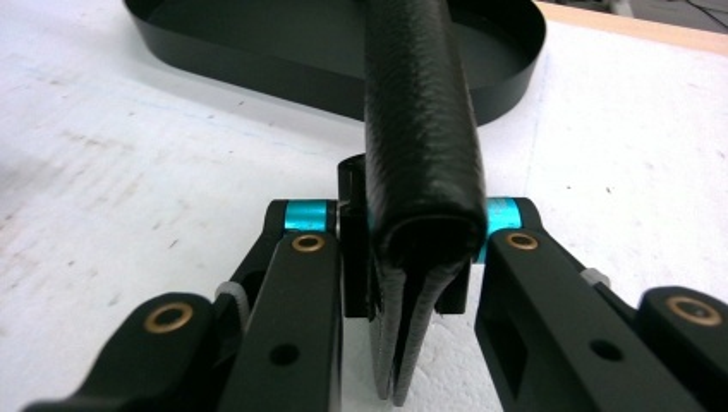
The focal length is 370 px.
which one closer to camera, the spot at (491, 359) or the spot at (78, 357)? The spot at (491, 359).
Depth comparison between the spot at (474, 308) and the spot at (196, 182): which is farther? The spot at (196, 182).
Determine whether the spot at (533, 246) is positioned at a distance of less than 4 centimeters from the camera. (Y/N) N.
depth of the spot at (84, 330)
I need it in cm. 14.9 centimeters.
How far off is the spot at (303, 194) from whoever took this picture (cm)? 19.0 centimeters.
